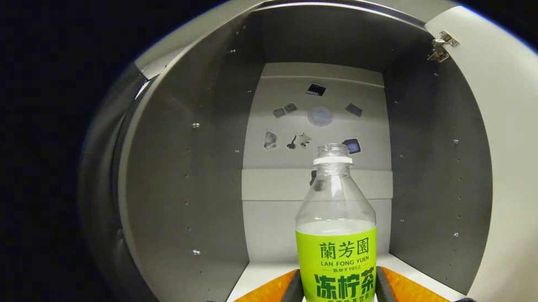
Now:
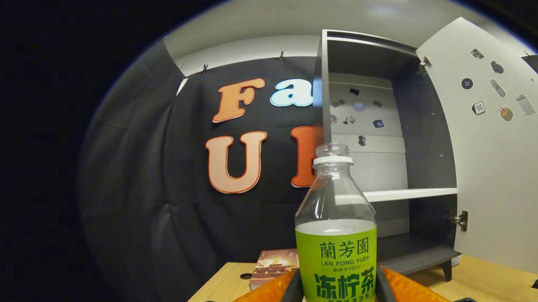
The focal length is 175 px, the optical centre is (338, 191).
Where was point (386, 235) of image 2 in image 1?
hidden
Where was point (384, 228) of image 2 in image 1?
hidden
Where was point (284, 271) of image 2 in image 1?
hidden
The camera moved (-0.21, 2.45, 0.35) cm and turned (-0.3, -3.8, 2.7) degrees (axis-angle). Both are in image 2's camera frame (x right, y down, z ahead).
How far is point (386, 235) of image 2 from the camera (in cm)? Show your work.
Match in image 1: hidden, so can't triangulate
Depth by eye ≈ 22.4 cm
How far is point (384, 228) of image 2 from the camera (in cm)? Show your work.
Match in image 1: hidden, so can't triangulate
Depth by eye ≈ 22.4 cm
